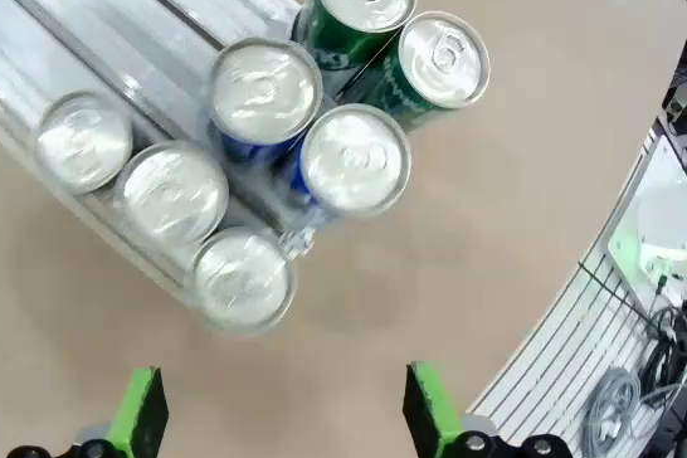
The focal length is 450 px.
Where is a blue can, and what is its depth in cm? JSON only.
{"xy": [266, 96], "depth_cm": 19.7}
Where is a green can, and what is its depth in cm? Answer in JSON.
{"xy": [361, 1], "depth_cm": 20.0}
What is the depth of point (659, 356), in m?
0.556
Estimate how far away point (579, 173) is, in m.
0.378
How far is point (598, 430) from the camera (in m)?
0.542
